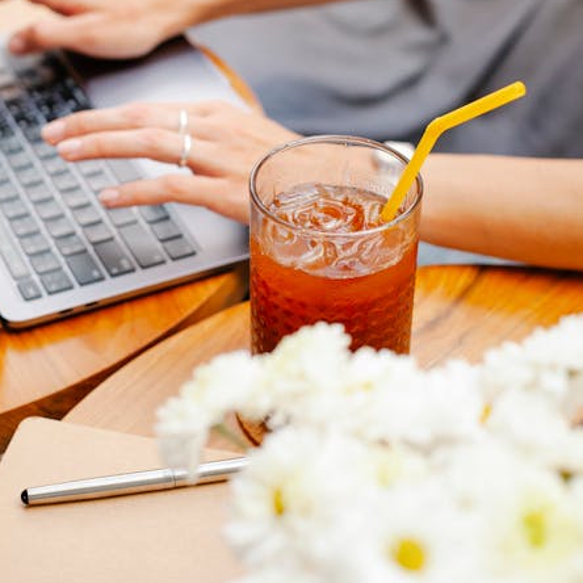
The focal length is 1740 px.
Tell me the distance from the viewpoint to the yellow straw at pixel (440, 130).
809 millimetres
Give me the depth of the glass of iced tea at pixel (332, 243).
799 millimetres
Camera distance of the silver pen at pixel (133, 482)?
805 millimetres
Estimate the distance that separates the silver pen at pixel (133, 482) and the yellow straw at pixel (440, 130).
217 millimetres
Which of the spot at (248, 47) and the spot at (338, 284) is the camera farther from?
The spot at (248, 47)
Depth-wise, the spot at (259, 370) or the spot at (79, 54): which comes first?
The spot at (259, 370)
